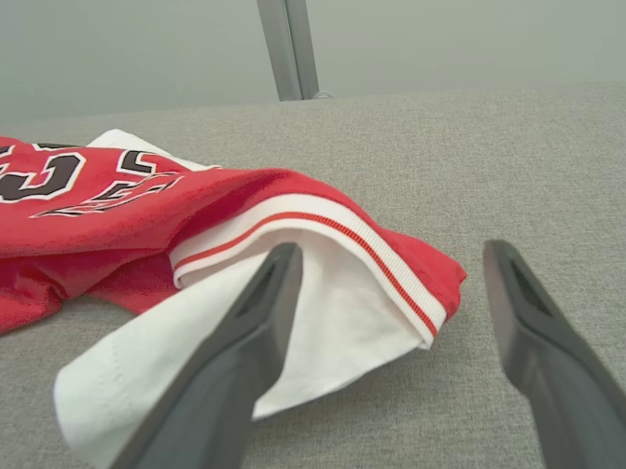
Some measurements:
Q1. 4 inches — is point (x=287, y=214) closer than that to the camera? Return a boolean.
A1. False

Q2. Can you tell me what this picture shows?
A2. Two dark gripper fingers reach toward a rumpled piece of red and white fabric with striped trim, lying on a grey surface.

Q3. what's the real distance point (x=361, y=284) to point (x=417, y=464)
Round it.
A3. 3 inches

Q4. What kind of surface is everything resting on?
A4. It is a flat grey surface with a fabric-like texture.

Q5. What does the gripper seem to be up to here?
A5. It seems to be handling clothing, perhaps to pick it up or fold it.

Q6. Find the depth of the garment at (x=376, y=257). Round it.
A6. 6 inches

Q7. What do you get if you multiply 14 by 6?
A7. 84

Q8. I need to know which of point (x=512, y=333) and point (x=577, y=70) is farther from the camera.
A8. Point (x=577, y=70)

